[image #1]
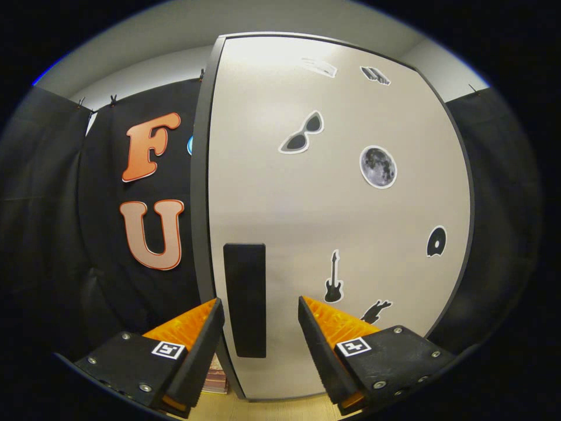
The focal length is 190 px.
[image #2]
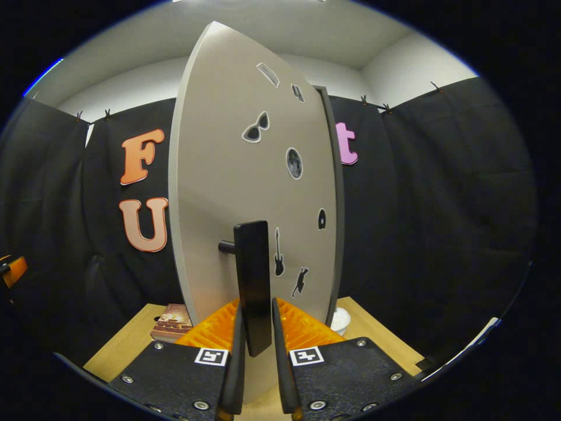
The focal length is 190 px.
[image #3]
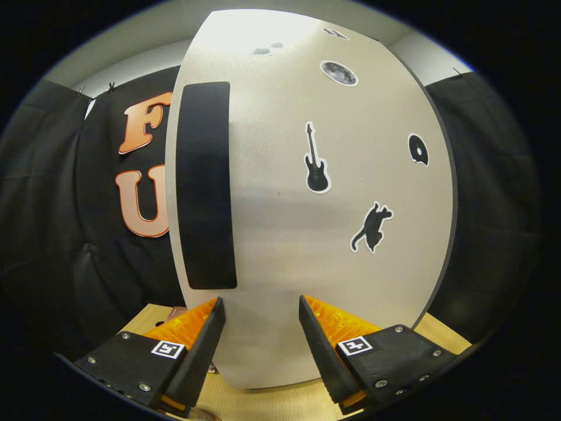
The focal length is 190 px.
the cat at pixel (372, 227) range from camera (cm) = 16.5
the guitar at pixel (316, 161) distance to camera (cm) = 14.8
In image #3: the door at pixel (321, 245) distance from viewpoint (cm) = 15.6
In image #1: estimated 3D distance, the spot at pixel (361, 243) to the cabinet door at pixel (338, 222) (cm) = 3.4
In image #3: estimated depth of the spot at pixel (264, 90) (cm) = 13.4
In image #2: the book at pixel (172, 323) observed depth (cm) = 46.8
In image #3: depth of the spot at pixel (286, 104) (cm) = 13.9
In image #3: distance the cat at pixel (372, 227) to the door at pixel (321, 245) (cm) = 5.8
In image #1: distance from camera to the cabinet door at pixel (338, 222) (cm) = 16.0
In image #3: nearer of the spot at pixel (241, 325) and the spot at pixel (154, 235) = spot at pixel (241, 325)
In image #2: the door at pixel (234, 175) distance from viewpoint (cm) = 16.1
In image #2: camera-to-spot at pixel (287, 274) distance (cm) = 23.4
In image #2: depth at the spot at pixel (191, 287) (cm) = 11.5
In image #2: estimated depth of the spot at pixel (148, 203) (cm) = 74.2
